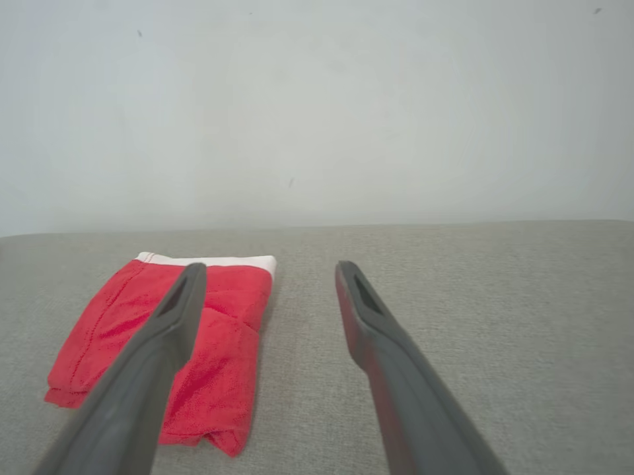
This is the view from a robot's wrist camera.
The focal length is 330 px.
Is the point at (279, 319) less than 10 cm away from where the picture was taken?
Nope

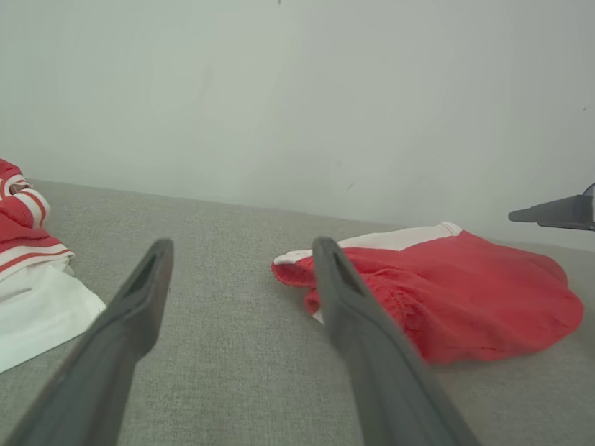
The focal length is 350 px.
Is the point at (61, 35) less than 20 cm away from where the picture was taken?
Nope

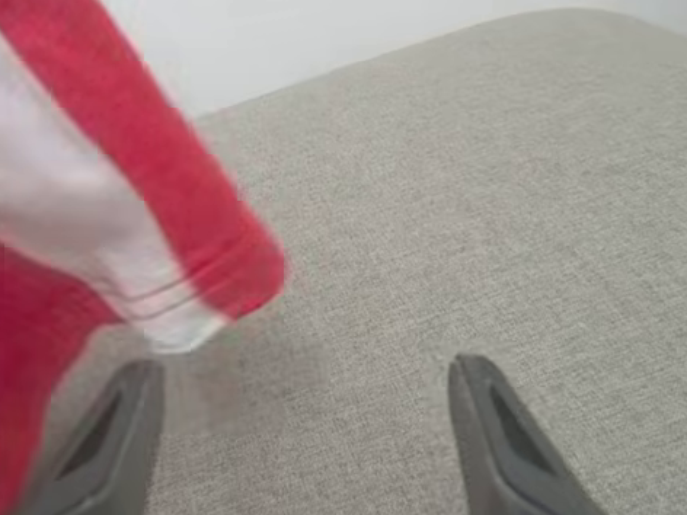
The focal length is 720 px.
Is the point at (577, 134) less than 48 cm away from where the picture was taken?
Yep

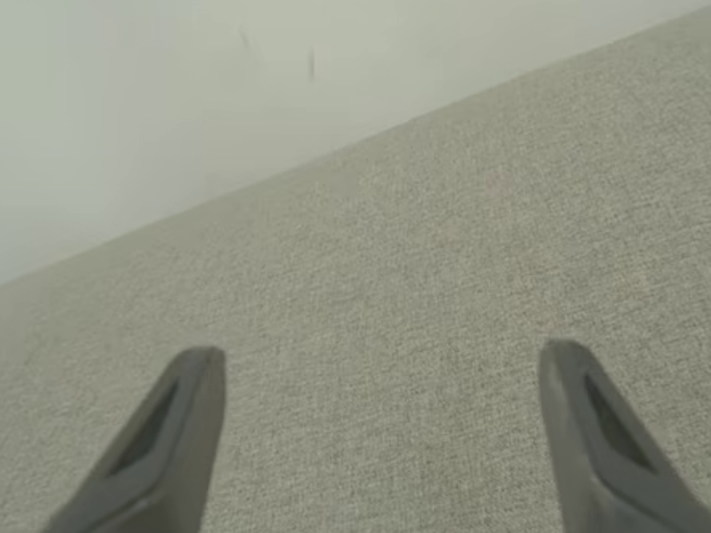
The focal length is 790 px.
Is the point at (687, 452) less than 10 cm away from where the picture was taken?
Nope

